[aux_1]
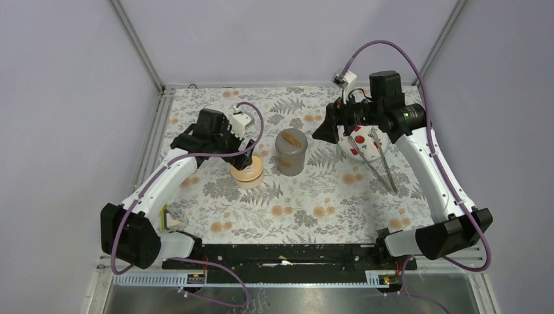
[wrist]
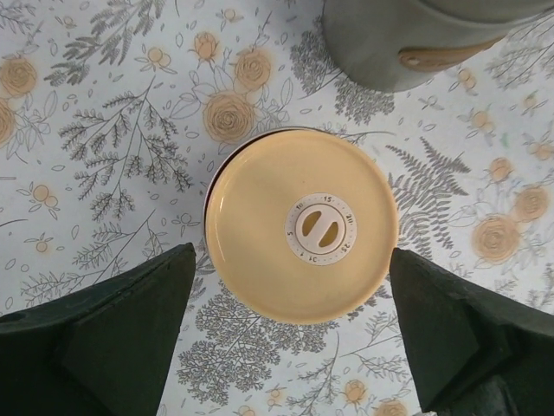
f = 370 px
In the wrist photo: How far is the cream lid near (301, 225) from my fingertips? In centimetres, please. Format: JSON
{"estimate_cm": 7.5}
